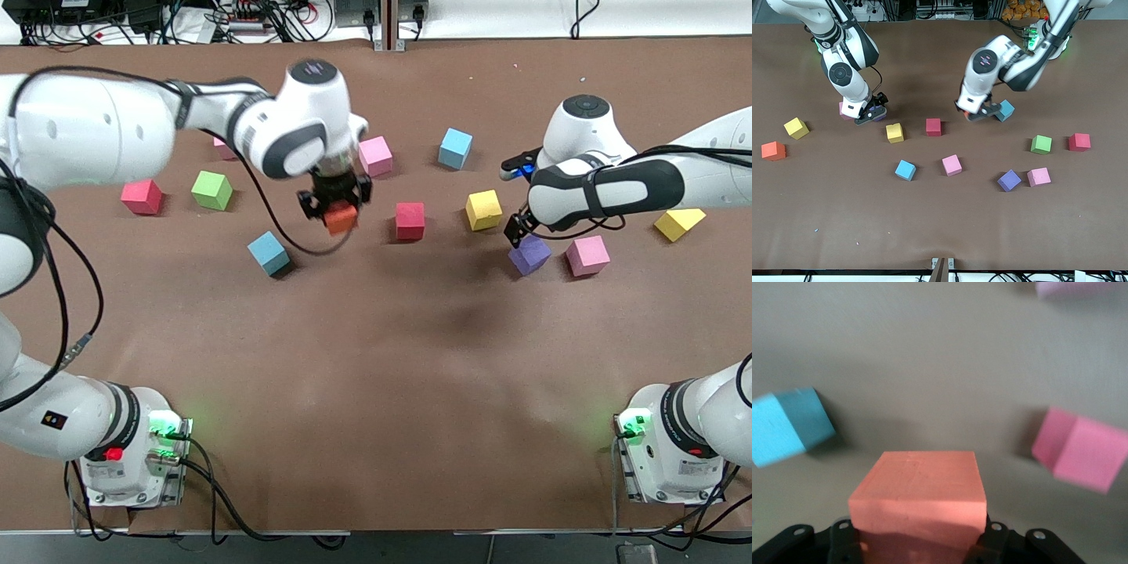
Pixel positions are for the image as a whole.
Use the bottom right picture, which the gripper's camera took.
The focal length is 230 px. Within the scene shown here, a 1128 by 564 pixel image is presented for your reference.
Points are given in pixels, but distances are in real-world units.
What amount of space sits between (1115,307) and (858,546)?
1.013 ft

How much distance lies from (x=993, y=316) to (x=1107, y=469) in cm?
19.2

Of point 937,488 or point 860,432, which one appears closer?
point 937,488

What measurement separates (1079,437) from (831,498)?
12.08 inches

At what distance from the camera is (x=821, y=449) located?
28.9 cm

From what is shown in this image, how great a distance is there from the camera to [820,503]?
310 millimetres

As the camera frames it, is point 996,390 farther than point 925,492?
Yes

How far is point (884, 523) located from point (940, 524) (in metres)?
0.026

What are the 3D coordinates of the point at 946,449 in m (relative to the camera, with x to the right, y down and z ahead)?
(0.005, 0.029, 0.283)

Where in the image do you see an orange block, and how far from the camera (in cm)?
(918, 499), 10.4 cm

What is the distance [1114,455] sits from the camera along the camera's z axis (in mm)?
213

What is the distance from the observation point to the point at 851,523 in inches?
4.52

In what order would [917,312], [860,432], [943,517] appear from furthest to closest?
1. [860,432]
2. [917,312]
3. [943,517]

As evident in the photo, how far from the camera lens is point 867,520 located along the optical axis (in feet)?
0.352

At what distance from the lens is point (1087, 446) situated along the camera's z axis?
21.2 cm

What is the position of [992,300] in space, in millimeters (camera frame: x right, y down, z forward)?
(53, -131, 237)

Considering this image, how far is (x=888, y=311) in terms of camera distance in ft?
0.797

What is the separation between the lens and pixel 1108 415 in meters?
0.264
